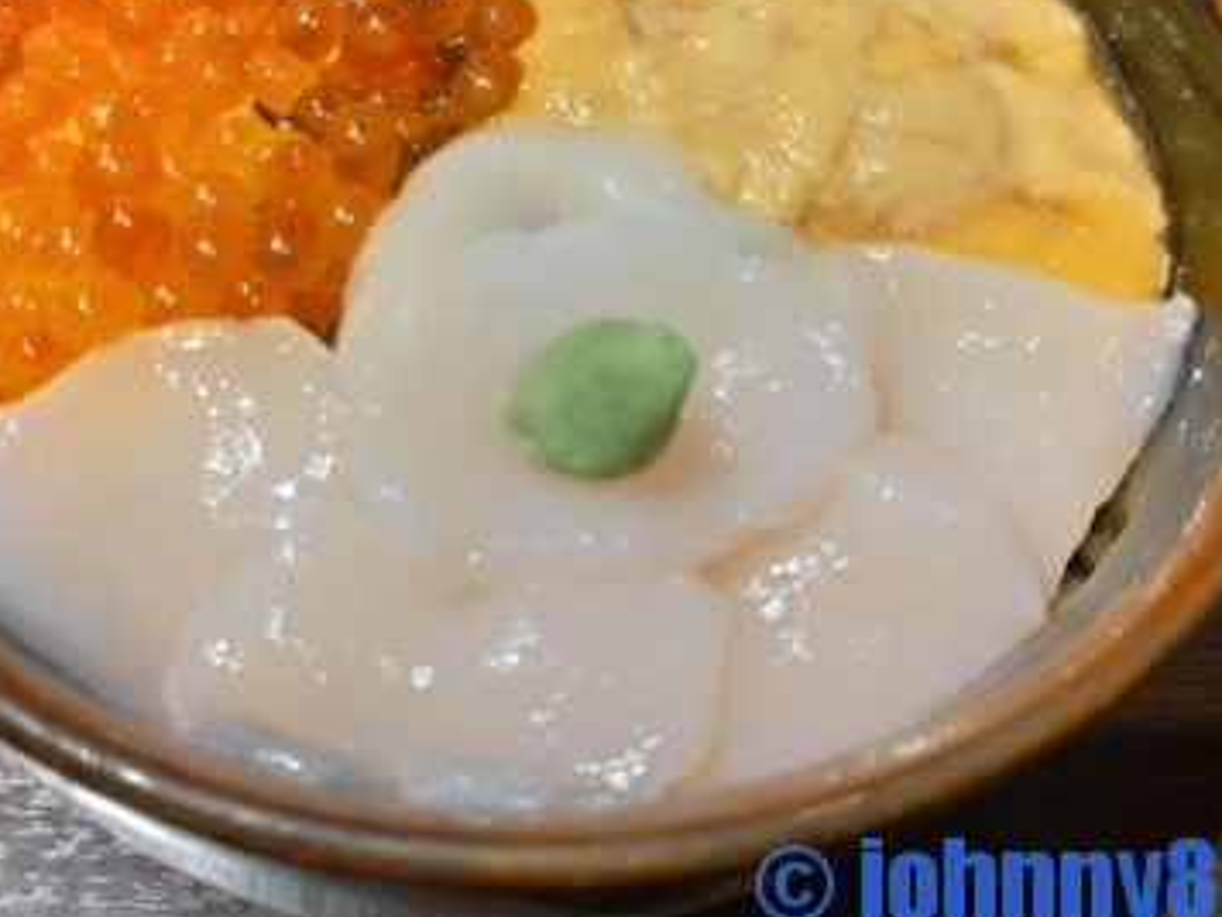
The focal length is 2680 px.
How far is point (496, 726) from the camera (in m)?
0.234
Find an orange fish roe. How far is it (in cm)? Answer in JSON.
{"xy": [180, 77], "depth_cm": 27.4}
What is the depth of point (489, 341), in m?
0.252
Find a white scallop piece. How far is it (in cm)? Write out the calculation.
Position in the image: (454, 671)
Opposite edges: (180, 650), (715, 705)
Span in pixels = √((715 − 180)² + (705 − 650)²) = 538 px
Physical span ≈ 4.7 cm
Depth = focal length × physical span ÷ span in pixels = 2680 × 4.7 ÷ 538 = 23.4 cm
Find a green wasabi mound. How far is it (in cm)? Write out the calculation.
Position in the image: (602, 400)
Opposite edges: (520, 441), (691, 355)
Span in pixels = √((691 − 520)² + (441 − 355)²) = 191 px
Physical span ≈ 1.7 cm
Depth = focal length × physical span ÷ span in pixels = 2680 × 1.7 ÷ 191 = 23.9 cm
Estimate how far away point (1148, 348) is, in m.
0.265
